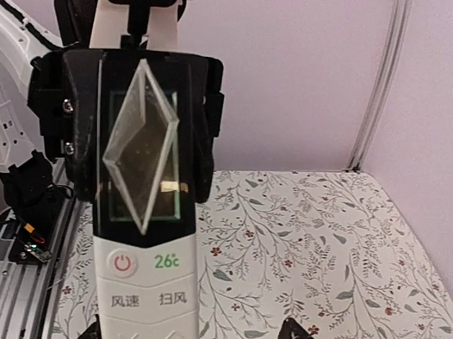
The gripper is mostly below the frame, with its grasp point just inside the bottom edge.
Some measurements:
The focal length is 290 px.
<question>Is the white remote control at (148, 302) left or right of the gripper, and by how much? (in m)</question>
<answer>Roughly 0.012 meters to the left for the white remote control at (148, 302).</answer>
